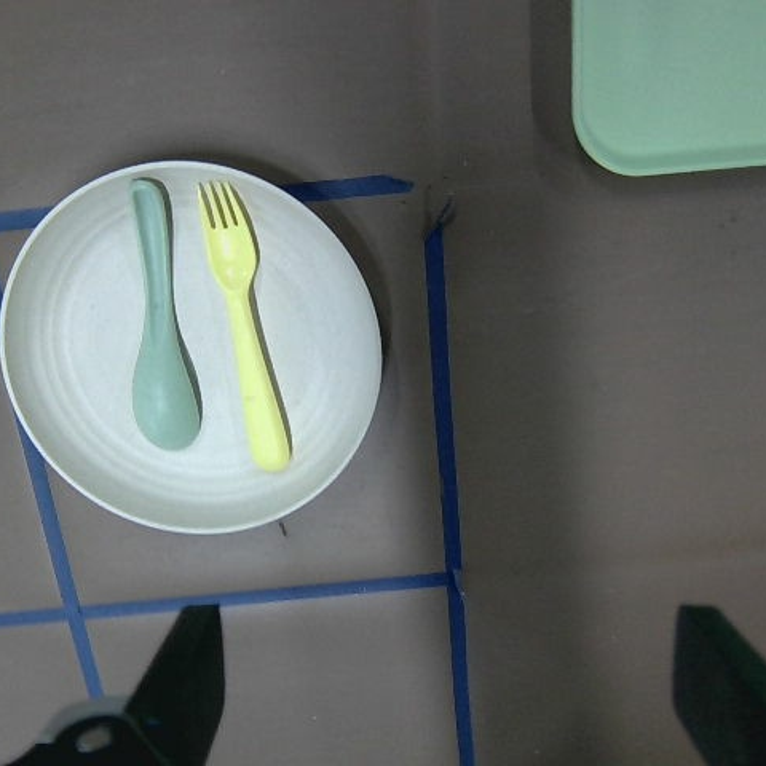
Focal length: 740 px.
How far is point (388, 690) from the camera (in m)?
0.44
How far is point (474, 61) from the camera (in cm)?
34.0
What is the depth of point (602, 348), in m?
0.39
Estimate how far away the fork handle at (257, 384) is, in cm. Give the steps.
Real span ≈ 9.4 cm
Endpoints: (239, 292), (274, 469)
Apparent span = √((274 - 239)² + (469 - 292)²) = 180 px
Depth = focal length × real span / apparent span = 740 × 9.4 / 180 = 38.6 cm
